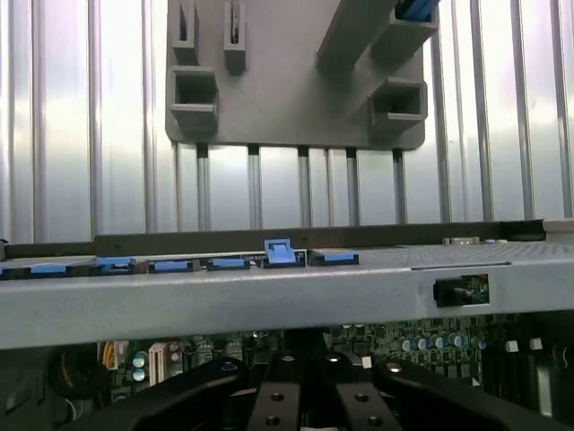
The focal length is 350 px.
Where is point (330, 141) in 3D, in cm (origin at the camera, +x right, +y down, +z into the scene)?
(3.6, -6.3, 28.4)

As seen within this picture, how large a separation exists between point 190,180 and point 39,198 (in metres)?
0.112

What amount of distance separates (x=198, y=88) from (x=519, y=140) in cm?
27.6

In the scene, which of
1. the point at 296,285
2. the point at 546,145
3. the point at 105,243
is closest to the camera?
the point at 296,285

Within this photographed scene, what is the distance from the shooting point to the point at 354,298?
110 mm

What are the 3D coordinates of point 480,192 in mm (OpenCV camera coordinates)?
(167, -23, 302)

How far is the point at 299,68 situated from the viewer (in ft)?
0.929

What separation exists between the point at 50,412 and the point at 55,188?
157mm

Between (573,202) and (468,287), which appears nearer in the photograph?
(468,287)

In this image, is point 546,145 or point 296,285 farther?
point 546,145

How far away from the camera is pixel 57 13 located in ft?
0.884

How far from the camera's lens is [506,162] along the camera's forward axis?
306 millimetres

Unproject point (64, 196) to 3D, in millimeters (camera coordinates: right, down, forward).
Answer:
(-167, -18, 263)

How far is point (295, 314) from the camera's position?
107 millimetres

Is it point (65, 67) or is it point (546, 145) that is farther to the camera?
point (546, 145)

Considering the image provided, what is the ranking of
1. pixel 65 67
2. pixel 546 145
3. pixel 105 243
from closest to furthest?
pixel 105 243, pixel 65 67, pixel 546 145

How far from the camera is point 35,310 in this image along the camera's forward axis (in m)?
0.098

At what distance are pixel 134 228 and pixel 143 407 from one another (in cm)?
21.0

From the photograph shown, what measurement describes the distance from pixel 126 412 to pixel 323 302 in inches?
2.31

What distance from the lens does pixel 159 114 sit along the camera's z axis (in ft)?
0.903

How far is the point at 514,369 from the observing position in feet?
0.888

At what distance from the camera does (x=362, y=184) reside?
0.290 metres

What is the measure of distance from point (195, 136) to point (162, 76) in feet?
0.184
